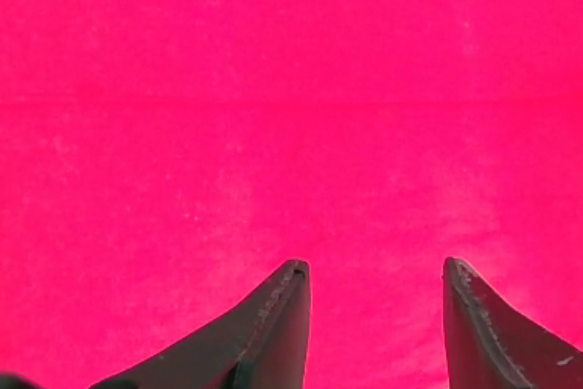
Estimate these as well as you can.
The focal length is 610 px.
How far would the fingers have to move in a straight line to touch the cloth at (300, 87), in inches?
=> About 8.8 inches
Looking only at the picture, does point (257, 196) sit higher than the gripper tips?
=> Yes
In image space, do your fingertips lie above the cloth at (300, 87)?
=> No
